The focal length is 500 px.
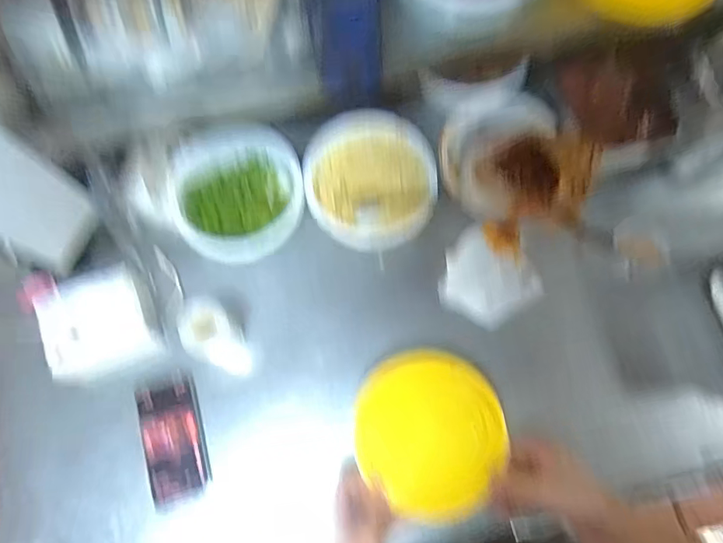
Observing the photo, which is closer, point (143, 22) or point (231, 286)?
point (143, 22)

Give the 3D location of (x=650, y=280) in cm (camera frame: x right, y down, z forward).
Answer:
(38.1, 1.2, 65.5)

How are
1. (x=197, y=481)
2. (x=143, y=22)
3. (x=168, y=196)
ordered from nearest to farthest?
(x=143, y=22) < (x=197, y=481) < (x=168, y=196)

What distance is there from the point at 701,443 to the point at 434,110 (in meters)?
0.542

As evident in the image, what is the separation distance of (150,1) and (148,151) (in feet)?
0.742

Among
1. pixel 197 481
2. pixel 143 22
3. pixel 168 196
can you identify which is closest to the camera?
pixel 143 22

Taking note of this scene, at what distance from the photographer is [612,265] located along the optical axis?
0.653 m

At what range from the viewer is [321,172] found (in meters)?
0.680

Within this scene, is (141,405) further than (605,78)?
No

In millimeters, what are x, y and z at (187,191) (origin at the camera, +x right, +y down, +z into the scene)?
(-232, -106, 663)

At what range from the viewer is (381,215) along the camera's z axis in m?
0.668

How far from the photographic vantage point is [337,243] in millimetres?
650

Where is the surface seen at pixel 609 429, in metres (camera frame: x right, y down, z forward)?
(0.301, 0.192, 0.600)

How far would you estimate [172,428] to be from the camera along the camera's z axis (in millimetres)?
599

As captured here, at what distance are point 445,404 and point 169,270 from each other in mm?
401

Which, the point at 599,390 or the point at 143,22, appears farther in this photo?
the point at 599,390

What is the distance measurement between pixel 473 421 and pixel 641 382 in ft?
0.794

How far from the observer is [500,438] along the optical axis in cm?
54.9

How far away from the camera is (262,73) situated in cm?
49.1

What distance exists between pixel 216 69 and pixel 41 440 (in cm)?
50.1

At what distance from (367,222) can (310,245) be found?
8.3cm

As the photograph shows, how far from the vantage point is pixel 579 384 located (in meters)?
0.621

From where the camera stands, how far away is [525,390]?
0.621 metres
